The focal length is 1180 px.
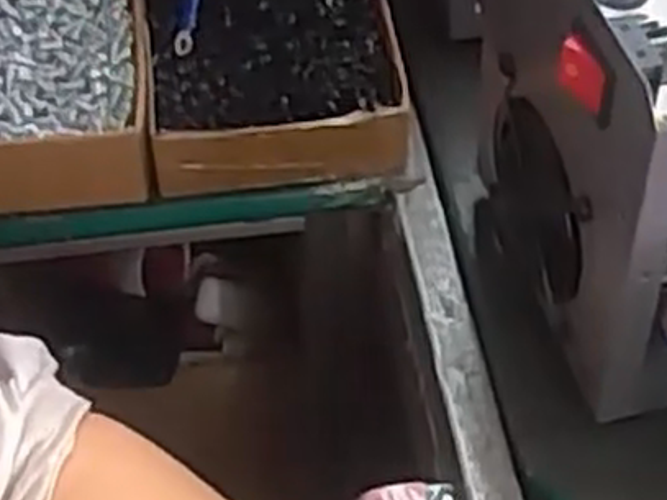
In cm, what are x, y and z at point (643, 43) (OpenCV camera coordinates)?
(10.3, -6.9, 39.7)

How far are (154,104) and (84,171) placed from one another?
0.05 metres

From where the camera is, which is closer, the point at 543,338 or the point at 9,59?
the point at 543,338

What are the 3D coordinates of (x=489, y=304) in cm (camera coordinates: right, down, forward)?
(7.2, 2.5, 55.5)

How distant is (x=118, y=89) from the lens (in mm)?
605

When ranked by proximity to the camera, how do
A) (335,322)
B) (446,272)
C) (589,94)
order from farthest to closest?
(335,322) → (446,272) → (589,94)

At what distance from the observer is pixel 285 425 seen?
1.02 meters

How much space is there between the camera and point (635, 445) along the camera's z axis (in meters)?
0.51

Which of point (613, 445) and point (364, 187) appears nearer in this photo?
point (613, 445)

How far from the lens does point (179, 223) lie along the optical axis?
62.2 cm

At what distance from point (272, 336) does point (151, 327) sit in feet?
0.37

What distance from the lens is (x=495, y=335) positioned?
0.55 m

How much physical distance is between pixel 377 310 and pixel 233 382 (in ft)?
0.46

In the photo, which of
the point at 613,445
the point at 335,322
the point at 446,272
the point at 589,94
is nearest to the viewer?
the point at 589,94

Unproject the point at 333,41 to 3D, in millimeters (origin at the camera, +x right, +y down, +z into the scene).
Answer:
(0, -113, 637)

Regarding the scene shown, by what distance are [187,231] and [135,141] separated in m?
0.08

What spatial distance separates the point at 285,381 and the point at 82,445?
0.59 metres

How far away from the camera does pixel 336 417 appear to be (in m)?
1.01

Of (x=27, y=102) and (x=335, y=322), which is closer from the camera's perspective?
(x=27, y=102)

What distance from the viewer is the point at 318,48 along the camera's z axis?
2.084 ft

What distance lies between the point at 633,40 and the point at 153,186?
0.28 m

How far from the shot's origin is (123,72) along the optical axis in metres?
0.61

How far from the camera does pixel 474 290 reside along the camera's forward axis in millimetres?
561
